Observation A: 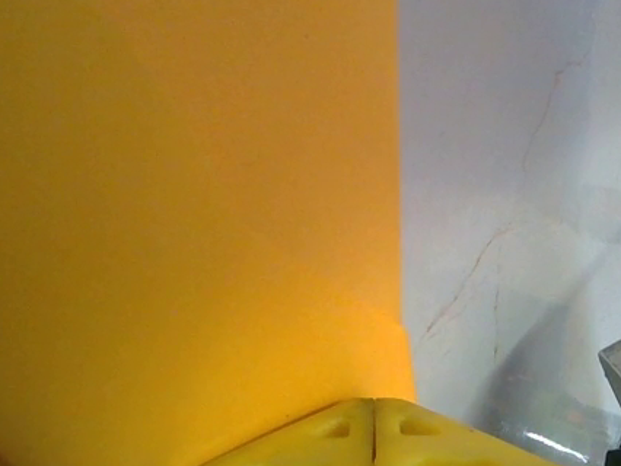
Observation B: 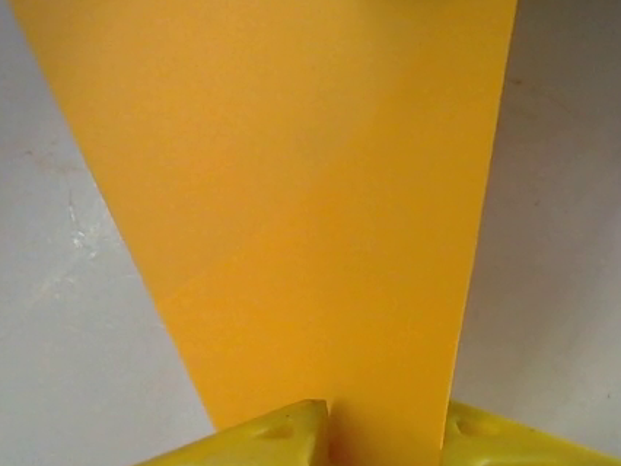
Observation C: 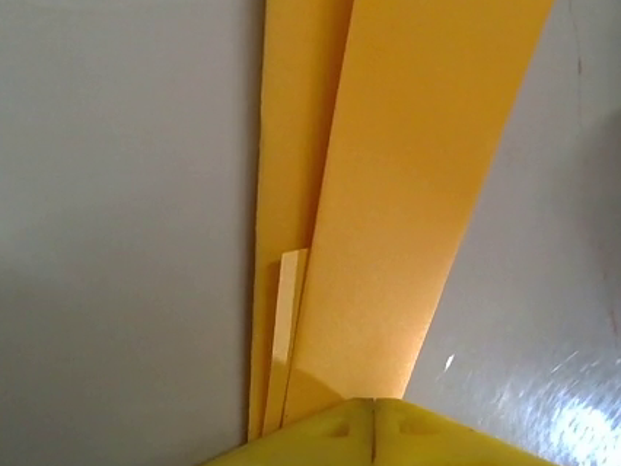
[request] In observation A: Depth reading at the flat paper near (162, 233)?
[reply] 0.064 metres, roughly.
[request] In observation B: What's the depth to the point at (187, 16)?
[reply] Maybe 0.120 metres.
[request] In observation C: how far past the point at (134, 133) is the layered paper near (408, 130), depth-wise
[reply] By about 0.020 metres.
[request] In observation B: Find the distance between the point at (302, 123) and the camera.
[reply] The depth is 0.105 metres.
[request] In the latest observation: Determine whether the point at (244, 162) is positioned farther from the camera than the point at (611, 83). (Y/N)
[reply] N.
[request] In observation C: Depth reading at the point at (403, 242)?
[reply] Estimated at 0.093 metres.
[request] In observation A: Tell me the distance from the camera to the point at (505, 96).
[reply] About 0.126 metres.
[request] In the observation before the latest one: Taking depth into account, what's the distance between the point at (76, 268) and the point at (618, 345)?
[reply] About 0.112 metres, straight-line.
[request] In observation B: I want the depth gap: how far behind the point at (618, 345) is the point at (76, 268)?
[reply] Around 0.030 metres, I think.
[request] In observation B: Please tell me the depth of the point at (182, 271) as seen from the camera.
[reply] Maybe 0.119 metres.
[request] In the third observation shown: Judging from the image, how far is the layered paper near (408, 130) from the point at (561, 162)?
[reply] Roughly 0.059 metres in a straight line.
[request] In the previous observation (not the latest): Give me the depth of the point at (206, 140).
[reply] Maybe 0.115 metres.
